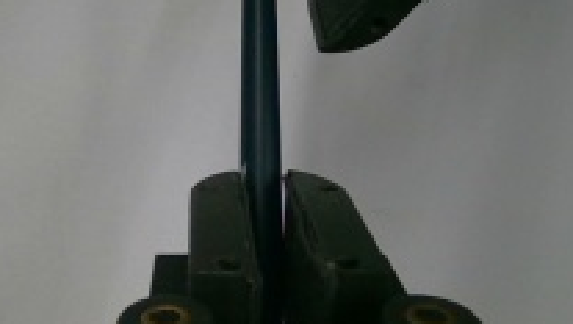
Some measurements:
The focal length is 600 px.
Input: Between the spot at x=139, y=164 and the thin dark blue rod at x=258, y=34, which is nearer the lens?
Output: thin dark blue rod at x=258, y=34
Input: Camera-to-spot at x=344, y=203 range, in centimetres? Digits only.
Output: 9.6
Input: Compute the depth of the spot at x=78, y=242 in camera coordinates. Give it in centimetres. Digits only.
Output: 17.5
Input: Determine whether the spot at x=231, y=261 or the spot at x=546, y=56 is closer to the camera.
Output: spot at x=231, y=261
